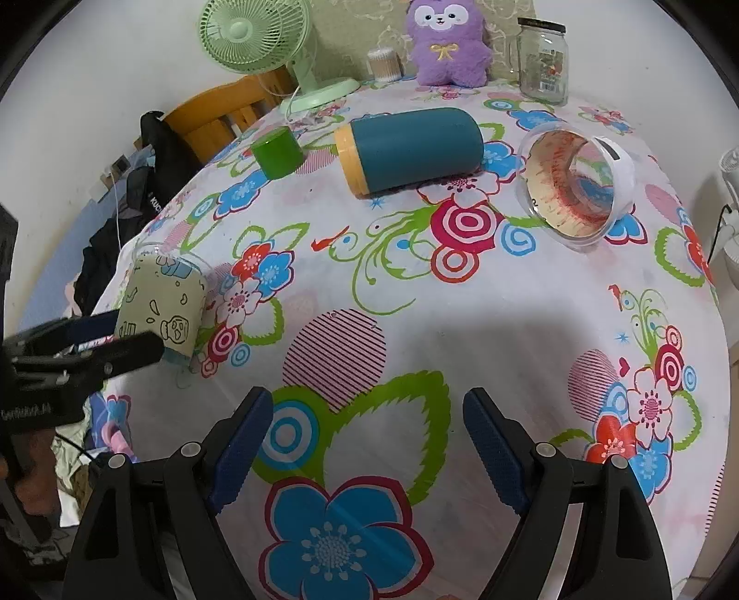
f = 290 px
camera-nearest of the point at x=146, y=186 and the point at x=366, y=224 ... the point at x=366, y=224
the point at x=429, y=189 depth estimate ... 21 centimeters
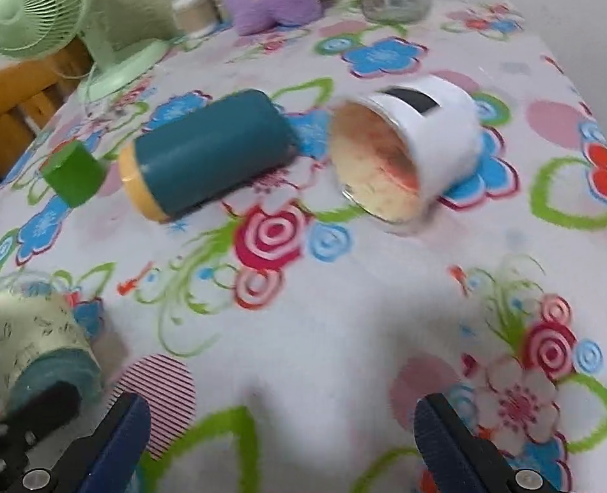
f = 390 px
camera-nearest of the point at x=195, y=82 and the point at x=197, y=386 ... the point at x=197, y=386
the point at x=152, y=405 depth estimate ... 19 centimeters
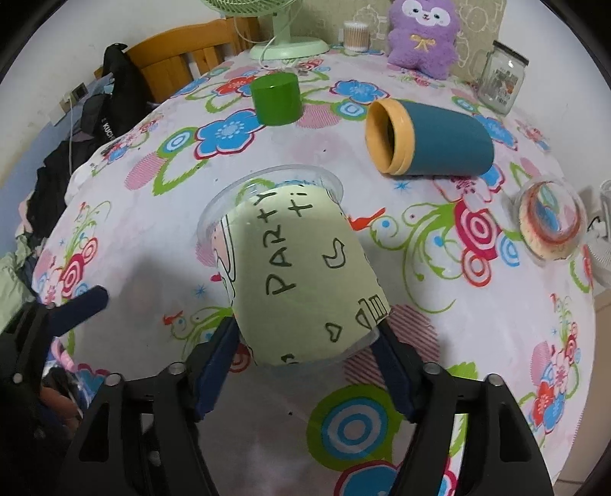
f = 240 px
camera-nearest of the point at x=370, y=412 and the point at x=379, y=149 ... the point at x=370, y=412
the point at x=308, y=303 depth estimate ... 8 centimeters
